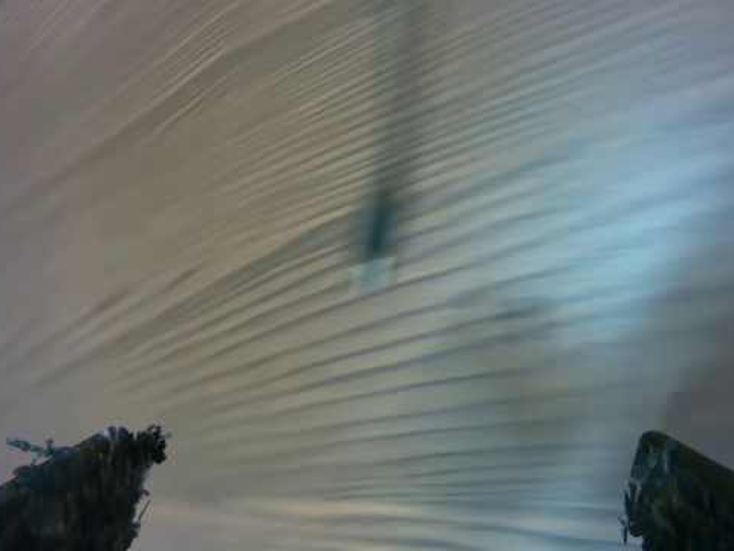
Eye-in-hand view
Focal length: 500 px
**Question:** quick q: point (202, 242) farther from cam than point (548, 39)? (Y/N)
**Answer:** Y

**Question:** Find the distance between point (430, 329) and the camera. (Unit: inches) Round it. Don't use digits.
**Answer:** eight inches

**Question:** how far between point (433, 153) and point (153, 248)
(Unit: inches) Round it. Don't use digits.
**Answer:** seven inches

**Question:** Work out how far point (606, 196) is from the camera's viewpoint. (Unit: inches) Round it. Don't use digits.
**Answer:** six inches

